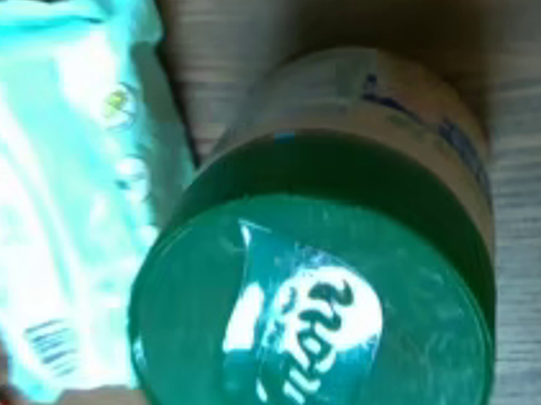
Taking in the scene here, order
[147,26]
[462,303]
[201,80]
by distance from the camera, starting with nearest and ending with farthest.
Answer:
1. [462,303]
2. [147,26]
3. [201,80]

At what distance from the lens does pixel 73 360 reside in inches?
9.68

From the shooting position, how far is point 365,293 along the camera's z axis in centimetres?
13.7

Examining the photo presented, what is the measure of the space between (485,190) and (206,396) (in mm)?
73

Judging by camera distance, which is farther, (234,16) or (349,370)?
(234,16)

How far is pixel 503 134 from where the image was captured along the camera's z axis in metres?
0.207

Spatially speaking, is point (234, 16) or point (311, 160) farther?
point (234, 16)

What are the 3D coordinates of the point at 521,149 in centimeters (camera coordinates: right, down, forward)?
(6.4, -1.3, 20.8)

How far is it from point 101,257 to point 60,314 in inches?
0.98

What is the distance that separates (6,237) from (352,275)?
122 mm

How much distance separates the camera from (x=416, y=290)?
135mm

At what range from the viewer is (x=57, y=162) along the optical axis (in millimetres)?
209

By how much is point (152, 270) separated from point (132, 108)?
0.062 m

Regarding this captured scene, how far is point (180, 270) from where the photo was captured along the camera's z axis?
0.468 ft

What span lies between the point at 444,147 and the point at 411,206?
0.029 metres

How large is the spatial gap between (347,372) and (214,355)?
0.92 inches

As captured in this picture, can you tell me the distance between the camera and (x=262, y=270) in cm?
13.9

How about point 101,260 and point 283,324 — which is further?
point 101,260

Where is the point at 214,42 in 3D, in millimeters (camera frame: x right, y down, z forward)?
(-14, -41, 213)

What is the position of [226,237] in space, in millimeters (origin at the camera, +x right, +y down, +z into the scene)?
(-7, 5, 138)

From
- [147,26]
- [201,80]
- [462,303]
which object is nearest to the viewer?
[462,303]

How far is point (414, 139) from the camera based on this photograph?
0.154 meters

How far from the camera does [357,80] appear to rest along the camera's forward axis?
0.174 meters
